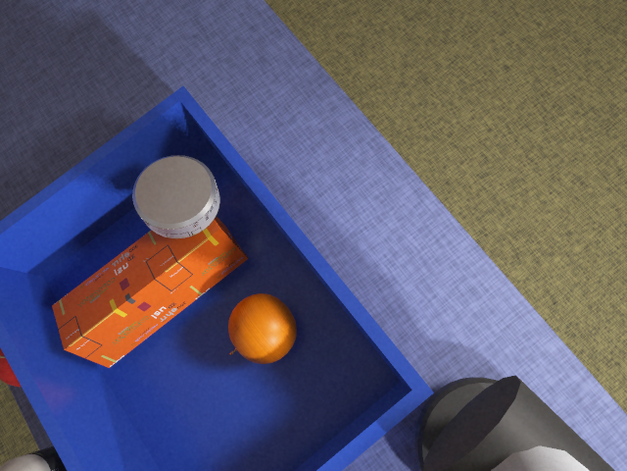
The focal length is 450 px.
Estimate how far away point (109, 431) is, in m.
0.480
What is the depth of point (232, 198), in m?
0.583
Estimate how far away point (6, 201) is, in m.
0.619
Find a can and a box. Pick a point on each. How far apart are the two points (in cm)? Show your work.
Can: at (176, 196), depth ≈ 46.3 cm
Box: at (143, 291), depth ≈ 47.8 cm
Difference across the image ≈ 10.6 cm
Depth difference = 47.8 − 46.3 = 1.5 cm
Straight-line distance = √(difference across the image² + depth difference²) = √(10.6² + 1.5²) = 10.7 cm
